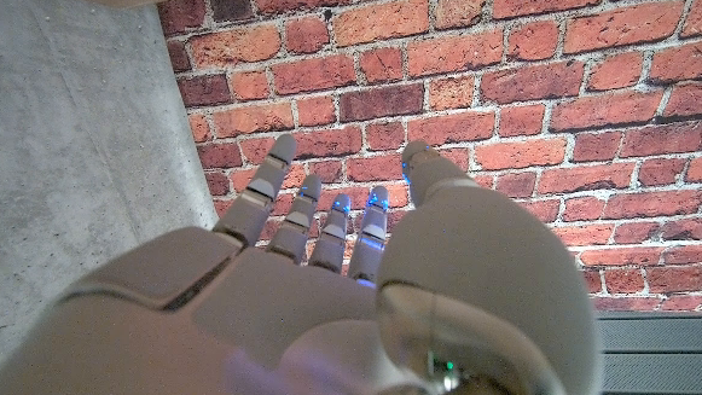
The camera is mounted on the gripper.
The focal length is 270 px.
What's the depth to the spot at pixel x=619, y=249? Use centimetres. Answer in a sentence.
The camera is separated from the spot at pixel x=619, y=249 by 66.4 cm.
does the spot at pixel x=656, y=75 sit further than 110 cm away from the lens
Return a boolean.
False
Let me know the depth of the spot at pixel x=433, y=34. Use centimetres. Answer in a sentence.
Relative to the camera, the spot at pixel x=433, y=34 sits at a depth of 52.0 cm.
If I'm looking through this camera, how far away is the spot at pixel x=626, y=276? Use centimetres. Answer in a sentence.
From the lens, the spot at pixel x=626, y=276 is about 68.5 cm away.
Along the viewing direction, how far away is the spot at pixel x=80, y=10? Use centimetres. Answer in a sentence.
The camera is separated from the spot at pixel x=80, y=10 by 47.2 cm.
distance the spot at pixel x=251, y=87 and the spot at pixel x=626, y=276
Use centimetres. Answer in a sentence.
The spot at pixel x=251, y=87 and the spot at pixel x=626, y=276 sit about 100.1 cm from each other.
